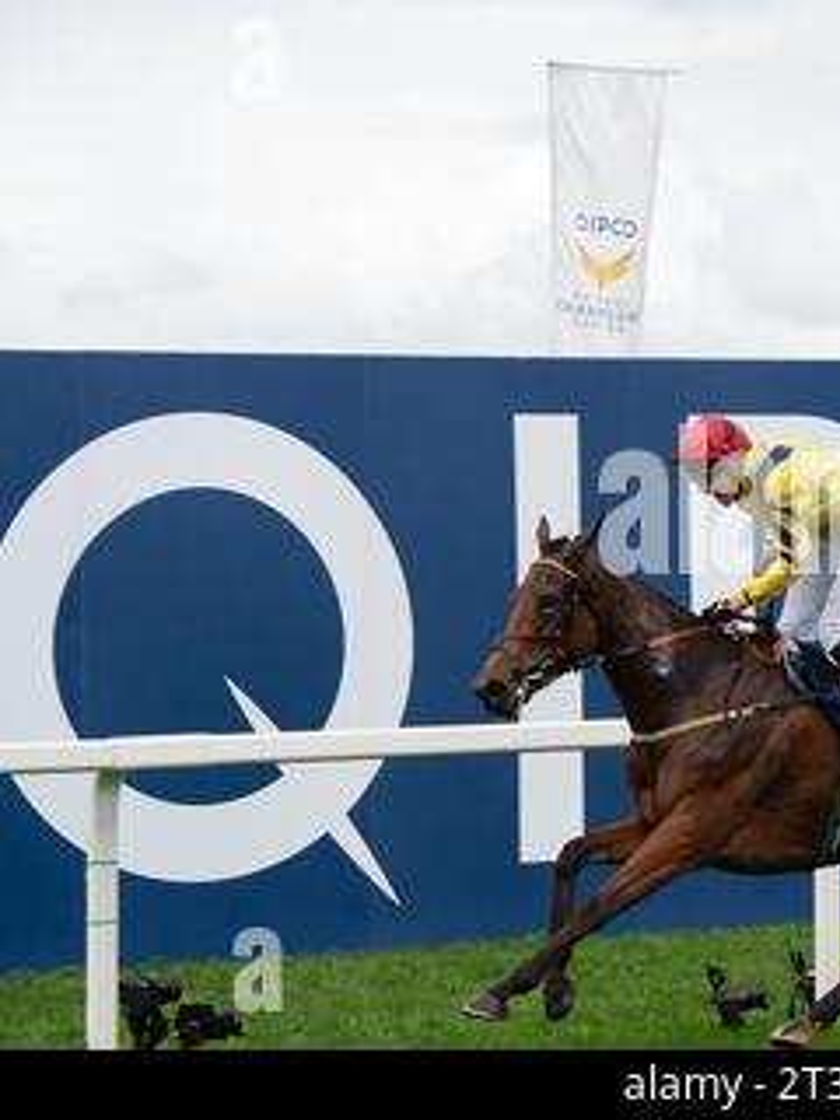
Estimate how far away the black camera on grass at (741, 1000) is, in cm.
1524.6
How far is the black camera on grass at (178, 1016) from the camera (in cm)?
1345.1
